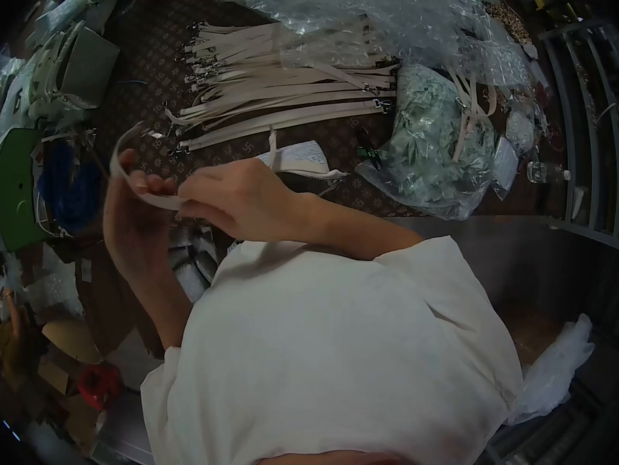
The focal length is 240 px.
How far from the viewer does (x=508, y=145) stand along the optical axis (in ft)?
1.618

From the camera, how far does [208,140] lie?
472mm

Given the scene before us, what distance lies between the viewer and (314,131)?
1.580 feet

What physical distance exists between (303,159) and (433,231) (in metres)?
1.350

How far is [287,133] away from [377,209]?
26.8cm

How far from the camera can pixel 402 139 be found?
17.46 inches

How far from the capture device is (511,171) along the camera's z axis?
0.505 m

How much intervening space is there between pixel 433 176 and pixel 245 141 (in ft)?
1.416

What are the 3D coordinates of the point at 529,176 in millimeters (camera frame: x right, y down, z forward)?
(750, -196, 532)

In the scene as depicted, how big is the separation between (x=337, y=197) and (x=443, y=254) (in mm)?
338

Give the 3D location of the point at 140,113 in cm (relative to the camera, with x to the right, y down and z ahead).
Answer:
(-44.1, -30.7, 44.0)

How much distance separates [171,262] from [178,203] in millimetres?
1180

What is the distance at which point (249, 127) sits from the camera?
478 mm

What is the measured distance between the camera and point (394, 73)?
1.499 ft

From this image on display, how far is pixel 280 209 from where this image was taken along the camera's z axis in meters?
0.206

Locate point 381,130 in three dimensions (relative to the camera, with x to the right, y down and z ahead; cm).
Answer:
(16.3, -23.6, 49.4)

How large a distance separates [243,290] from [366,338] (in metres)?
0.117

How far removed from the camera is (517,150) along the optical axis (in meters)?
0.500
